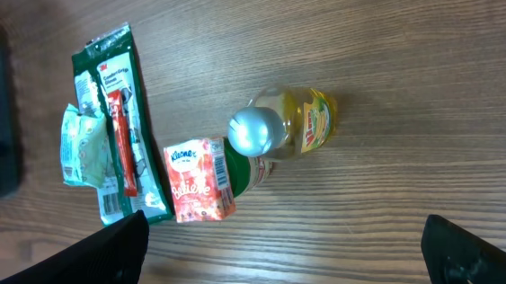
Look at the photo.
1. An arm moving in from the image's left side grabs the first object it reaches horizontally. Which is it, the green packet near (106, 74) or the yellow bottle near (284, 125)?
The green packet
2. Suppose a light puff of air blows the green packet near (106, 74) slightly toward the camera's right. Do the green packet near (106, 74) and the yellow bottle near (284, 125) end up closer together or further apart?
Closer together
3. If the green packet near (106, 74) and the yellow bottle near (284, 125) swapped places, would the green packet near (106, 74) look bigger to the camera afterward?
Yes
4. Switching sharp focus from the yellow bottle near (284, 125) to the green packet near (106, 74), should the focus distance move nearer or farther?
Farther
